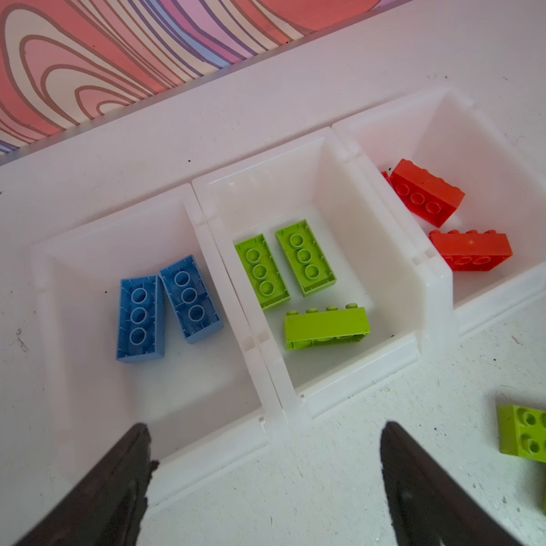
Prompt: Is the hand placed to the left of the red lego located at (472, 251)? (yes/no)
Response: Yes

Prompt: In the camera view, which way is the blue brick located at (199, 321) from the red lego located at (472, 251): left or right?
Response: left

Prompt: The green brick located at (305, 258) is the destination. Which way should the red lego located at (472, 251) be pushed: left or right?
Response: left

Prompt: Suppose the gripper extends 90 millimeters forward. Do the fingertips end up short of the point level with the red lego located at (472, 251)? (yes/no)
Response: Yes

